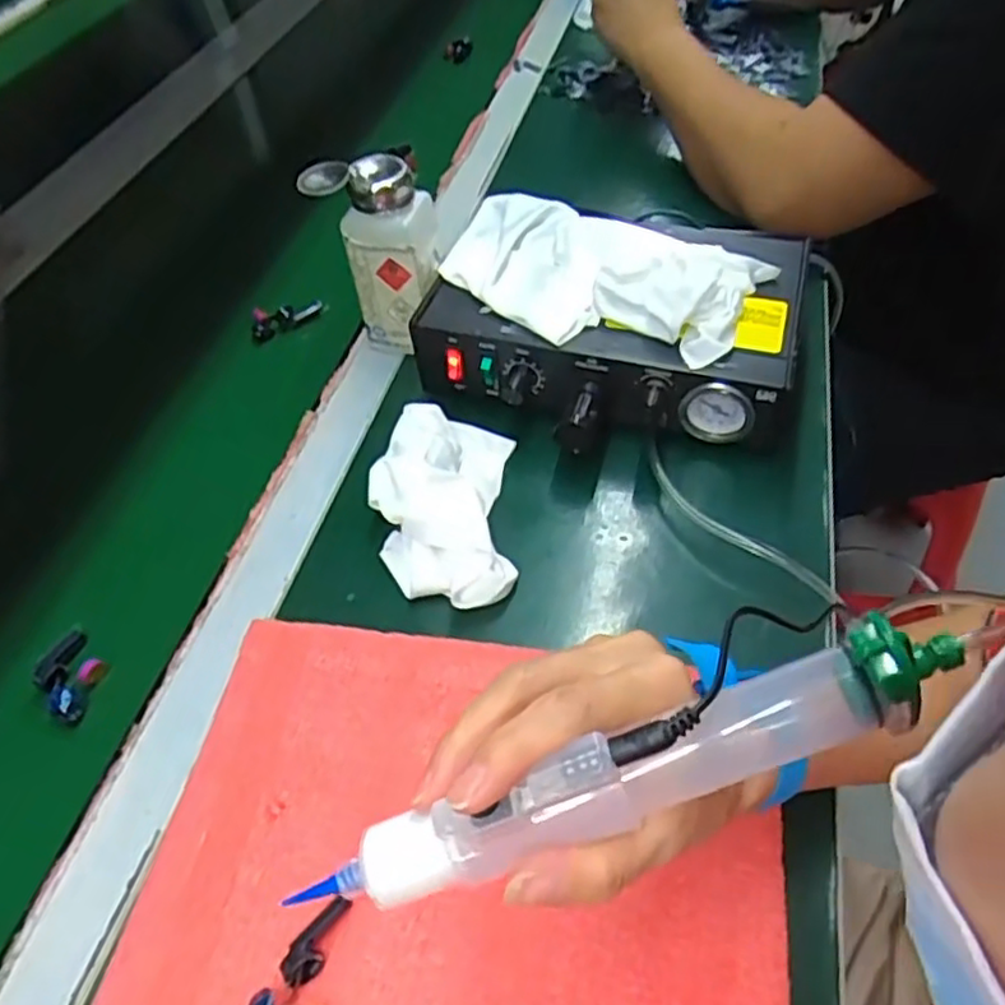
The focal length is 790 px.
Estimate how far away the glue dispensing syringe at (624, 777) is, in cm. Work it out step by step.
Opposite edges: (282, 901), (969, 644)
Real size ≈ 20.8 cm
Apparent size = √((969 - 282)² + (901 - 644)²) = 733 px
Distance = focal length × real size / apparent size = 790 × 20.8 / 733 = 22.4 cm
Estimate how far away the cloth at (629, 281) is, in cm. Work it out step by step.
Opposite edges: (442, 259), (735, 340)
Real size ≈ 19.6 cm
Apparent size = √((735 - 442)² + (340 - 259)²) = 304 px
Distance = focal length × real size / apparent size = 790 × 19.6 / 304 = 50.9 cm
